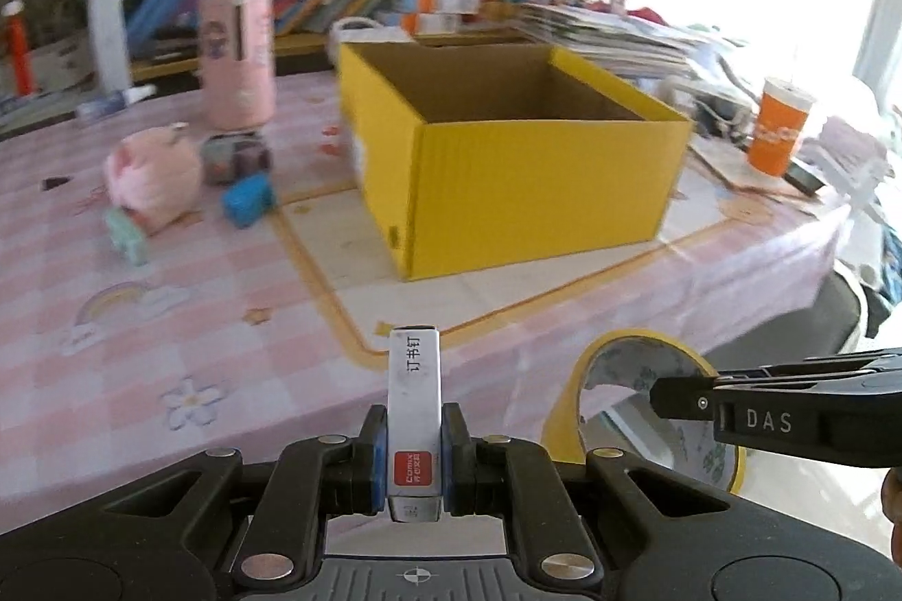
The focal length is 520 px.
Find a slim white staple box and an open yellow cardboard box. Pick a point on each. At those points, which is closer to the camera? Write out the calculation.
Slim white staple box: at (413, 410), depth ≈ 12.4 cm
Open yellow cardboard box: at (527, 177), depth ≈ 33.5 cm
Depths: 12.4 < 33.5
Closer: slim white staple box
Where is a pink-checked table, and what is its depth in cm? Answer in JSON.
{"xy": [73, 300], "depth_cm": 31.8}
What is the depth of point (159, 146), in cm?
35.2
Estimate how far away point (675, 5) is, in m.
1.352
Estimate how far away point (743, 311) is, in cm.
53.3
